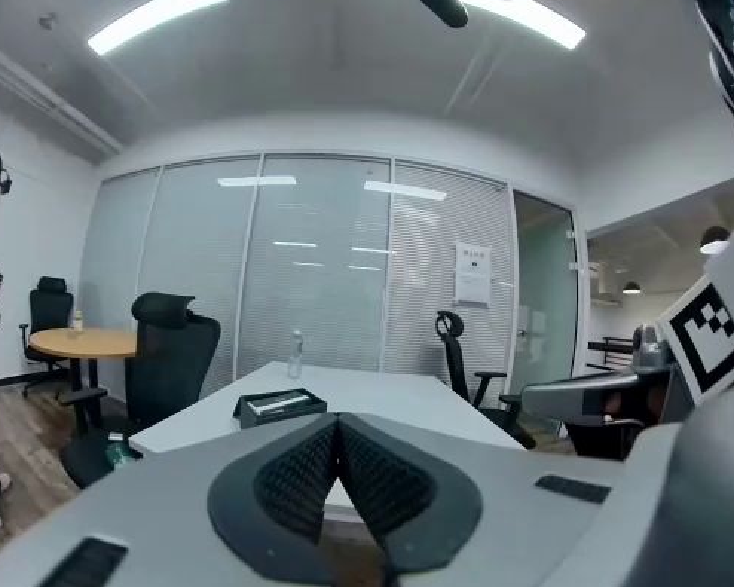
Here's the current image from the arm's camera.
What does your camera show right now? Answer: I see an office-like room with furniture and a glass partition, viewed past my gripper's dark, textured fingers.
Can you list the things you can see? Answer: I can see a white table, a dark open box, a clear bottle, black office chairs, a round table, a glass partition and a black-and-white marker.
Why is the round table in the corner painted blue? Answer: The round table isn't blue; its top is a yellowish wood colour.
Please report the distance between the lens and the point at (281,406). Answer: The depth is 0.48m.
